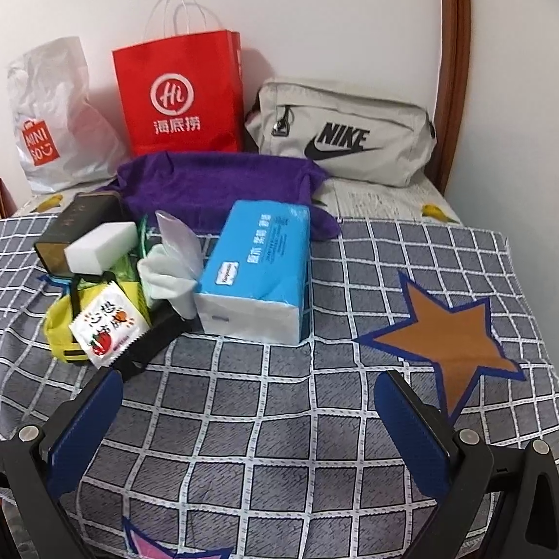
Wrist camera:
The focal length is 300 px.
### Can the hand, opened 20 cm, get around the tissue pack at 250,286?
Yes.

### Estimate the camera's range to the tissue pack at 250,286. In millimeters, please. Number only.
242

